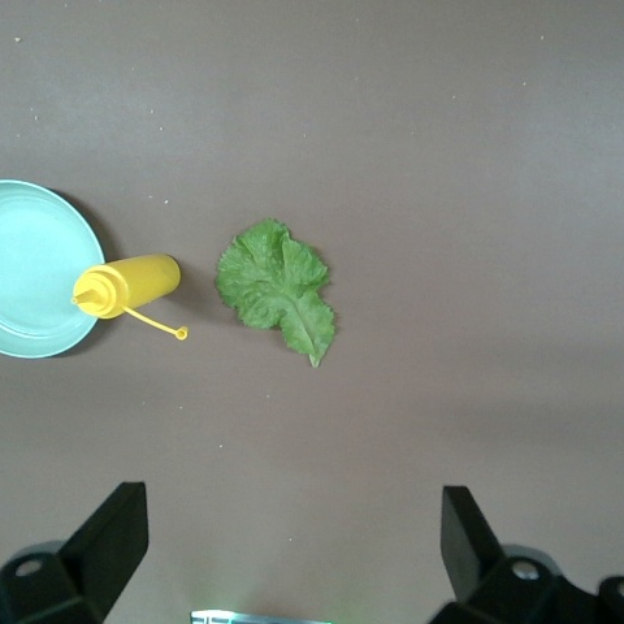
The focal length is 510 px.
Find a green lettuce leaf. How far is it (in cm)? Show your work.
Location: (272, 276)
Edges: (226, 251), (333, 316)
Size in the image = √((333 - 226)² + (316 - 251)²) = 125 px
Physical size ≈ 13.8 cm
Depth = focal length · physical size / size in the image = 510 · 13.8 / 125 = 56.3 cm
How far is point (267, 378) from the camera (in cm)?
59.1
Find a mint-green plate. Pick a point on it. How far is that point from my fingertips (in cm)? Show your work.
Where the fingertips would meet: at (299, 497), depth ≈ 16.4 cm
Mint-green plate: at (12, 247), depth ≈ 56.9 cm
Ahead = object depth - fingertip depth = 56.9 - 16.4 = 40.5 cm
Right of the fingertips ≈ -35.4 cm
Down from the fingertips ≈ -13.6 cm
Distance = √(ahead² + right² + down²) = √(40.5² + (-35.4)² + (-13.6)²) = 55.5 cm
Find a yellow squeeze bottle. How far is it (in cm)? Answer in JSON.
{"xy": [111, 289], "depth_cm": 42.8}
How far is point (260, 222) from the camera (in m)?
0.554
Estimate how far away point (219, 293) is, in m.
0.573
